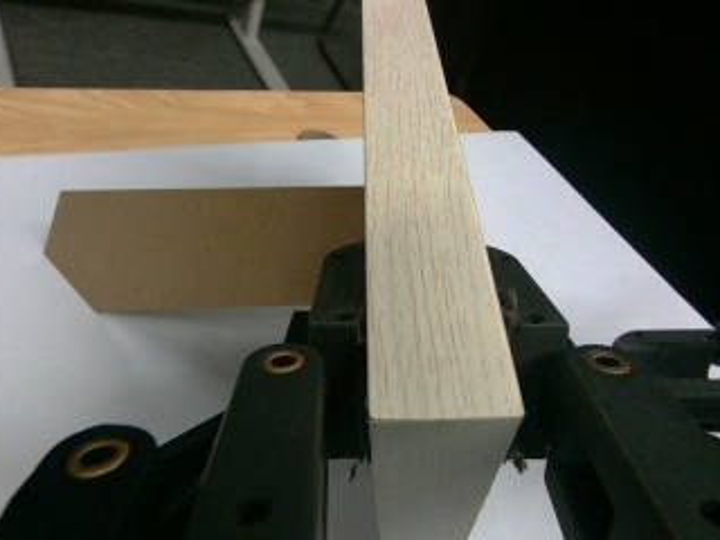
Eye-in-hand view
100 mm: is pixel (428, 421) farther than that from the camera? True or false? False
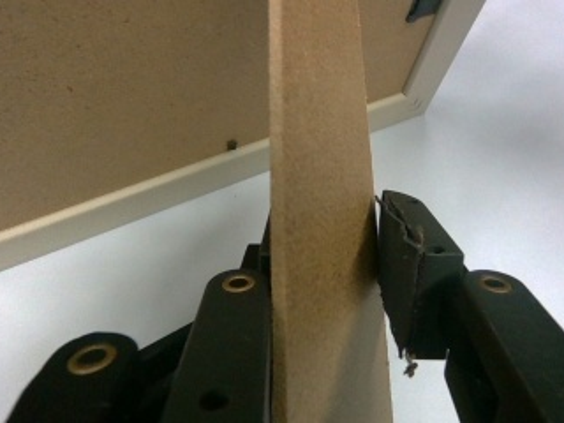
37 mm: is pixel (344, 365) farther than that from the camera? True or false? True
